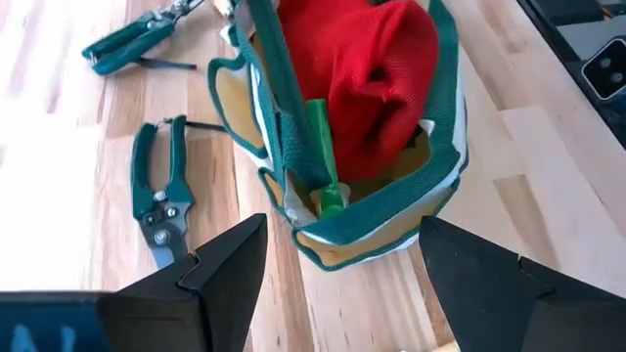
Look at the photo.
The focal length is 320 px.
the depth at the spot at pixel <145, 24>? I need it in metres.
0.36 metres
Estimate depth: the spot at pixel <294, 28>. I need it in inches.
7 inches
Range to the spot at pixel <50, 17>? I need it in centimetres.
40 centimetres
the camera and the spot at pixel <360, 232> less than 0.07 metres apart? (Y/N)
N
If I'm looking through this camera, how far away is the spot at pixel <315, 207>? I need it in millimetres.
147 millimetres
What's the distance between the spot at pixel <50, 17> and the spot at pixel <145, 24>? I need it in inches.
6 inches
